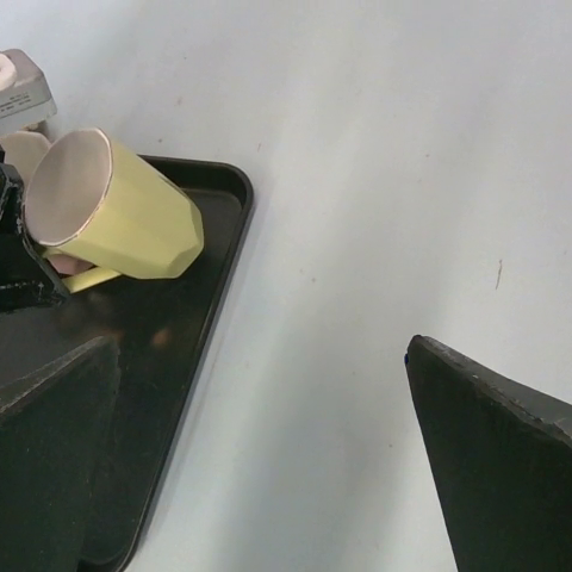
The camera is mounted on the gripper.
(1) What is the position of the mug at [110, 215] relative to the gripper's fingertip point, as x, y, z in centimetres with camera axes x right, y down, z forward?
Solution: (-9.4, -6.2, 16.5)
